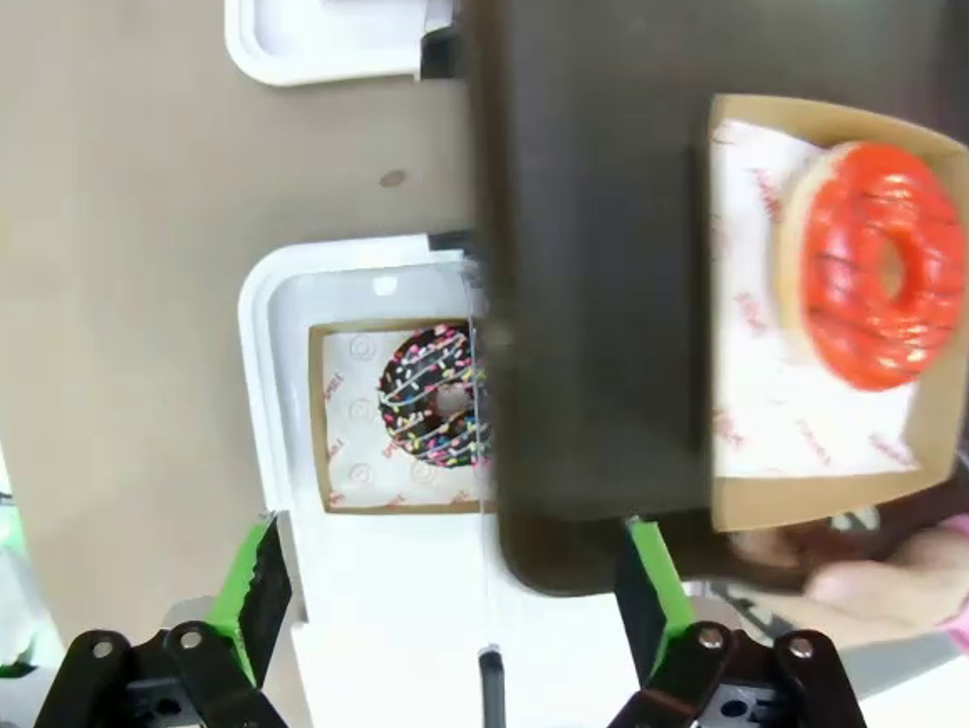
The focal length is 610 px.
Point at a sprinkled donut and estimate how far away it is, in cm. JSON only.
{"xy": [428, 368], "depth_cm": 37.4}
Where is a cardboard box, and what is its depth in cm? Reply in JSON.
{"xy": [376, 326], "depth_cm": 39.9}
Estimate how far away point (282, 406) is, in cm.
40.2
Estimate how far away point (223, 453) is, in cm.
42.6
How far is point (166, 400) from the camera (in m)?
0.417
